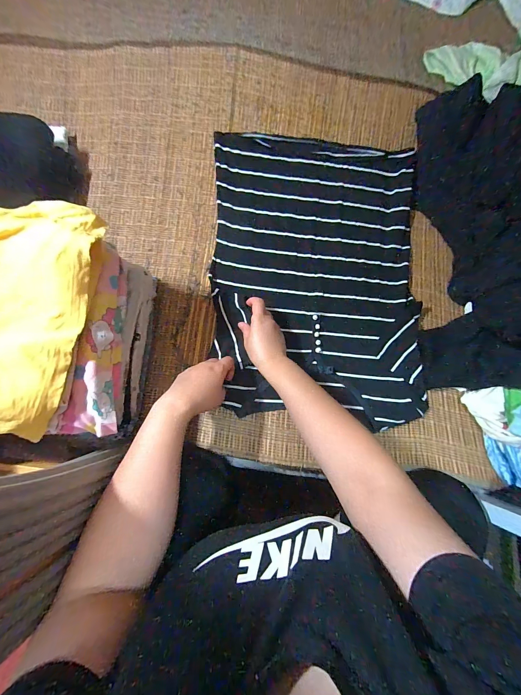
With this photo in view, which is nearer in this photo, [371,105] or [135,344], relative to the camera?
[135,344]

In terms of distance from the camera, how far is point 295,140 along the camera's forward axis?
0.549m

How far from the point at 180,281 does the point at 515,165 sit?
2.097 feet

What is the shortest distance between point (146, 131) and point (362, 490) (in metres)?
0.704

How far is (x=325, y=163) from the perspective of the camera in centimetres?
55.0

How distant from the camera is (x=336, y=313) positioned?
52.3 cm

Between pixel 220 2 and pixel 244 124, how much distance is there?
12.14 inches

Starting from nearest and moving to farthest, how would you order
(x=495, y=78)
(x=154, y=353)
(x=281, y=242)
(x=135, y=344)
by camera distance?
1. (x=135, y=344)
2. (x=154, y=353)
3. (x=281, y=242)
4. (x=495, y=78)

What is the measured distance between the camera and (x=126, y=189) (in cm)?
53.9

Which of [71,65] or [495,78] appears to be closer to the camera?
[71,65]

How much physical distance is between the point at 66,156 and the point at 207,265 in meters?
0.304

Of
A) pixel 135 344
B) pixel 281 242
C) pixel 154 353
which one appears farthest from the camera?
pixel 281 242

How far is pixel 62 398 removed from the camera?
314mm

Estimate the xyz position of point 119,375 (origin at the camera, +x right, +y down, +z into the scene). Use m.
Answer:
(-0.182, 0.036, 0.364)

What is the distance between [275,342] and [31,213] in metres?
0.341

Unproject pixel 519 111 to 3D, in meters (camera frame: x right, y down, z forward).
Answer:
(0.460, -0.419, 0.502)

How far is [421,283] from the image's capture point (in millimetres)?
556

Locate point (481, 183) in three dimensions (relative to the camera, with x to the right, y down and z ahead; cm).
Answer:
(41.5, -30.9, 53.1)

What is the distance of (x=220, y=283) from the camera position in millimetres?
516

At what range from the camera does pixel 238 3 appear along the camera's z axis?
594 millimetres

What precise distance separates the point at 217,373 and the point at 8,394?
22.9cm

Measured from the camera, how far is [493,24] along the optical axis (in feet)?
2.143
